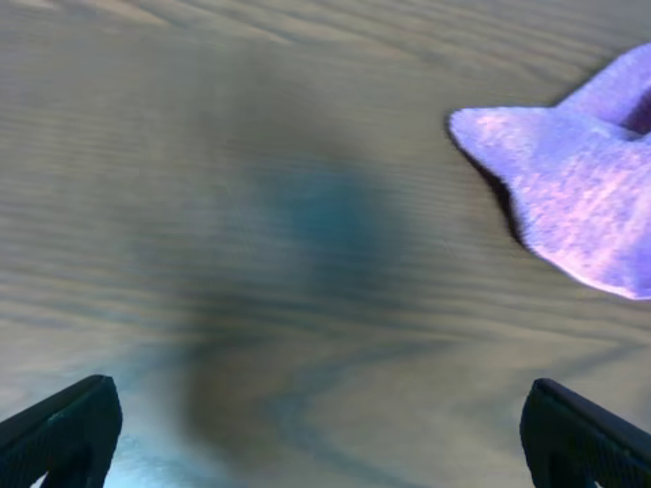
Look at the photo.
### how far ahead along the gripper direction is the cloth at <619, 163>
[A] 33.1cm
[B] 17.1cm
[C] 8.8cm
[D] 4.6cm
B

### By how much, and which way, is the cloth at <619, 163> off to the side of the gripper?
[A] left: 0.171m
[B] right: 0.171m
B

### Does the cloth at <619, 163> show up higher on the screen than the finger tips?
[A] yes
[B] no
A

